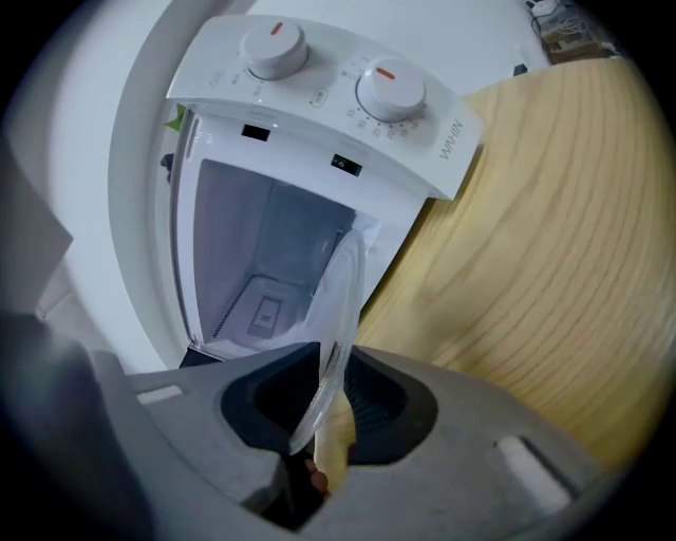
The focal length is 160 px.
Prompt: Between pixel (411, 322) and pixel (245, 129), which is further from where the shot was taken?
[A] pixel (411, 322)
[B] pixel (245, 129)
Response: [A]

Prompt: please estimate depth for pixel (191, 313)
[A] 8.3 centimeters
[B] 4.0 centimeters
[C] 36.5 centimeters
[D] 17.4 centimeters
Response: [D]

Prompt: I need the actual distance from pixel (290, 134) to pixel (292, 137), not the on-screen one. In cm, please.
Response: 0.3 centimeters.

